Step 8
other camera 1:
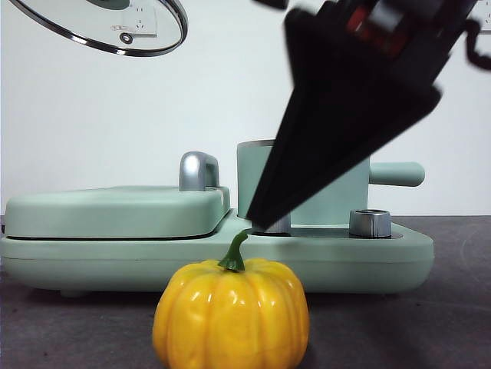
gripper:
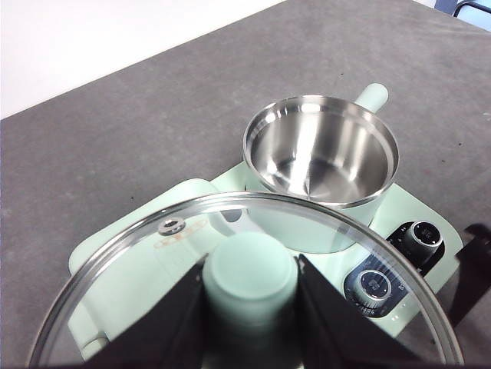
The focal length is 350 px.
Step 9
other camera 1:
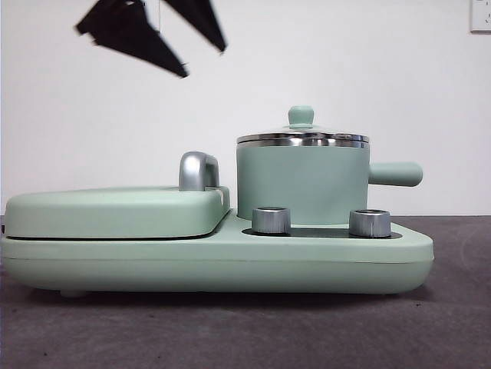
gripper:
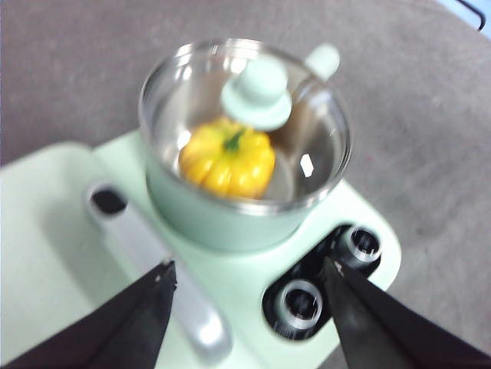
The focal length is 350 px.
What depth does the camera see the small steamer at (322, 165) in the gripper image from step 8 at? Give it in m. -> 0.434 metres.
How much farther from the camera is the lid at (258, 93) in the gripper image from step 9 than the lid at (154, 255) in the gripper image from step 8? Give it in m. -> 0.059 metres.
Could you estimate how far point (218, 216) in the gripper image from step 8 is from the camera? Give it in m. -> 0.179 metres.
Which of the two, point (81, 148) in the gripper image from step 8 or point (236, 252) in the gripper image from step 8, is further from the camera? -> Point (81, 148) in the gripper image from step 8.
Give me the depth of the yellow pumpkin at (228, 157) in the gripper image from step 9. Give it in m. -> 0.280 metres.
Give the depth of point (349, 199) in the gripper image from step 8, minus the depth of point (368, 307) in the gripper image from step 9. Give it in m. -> 0.326 metres.
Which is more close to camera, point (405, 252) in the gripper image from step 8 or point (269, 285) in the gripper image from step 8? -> Point (269, 285) in the gripper image from step 8.
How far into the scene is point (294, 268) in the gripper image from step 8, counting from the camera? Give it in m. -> 0.106 metres.
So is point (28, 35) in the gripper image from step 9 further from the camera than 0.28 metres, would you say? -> Yes.
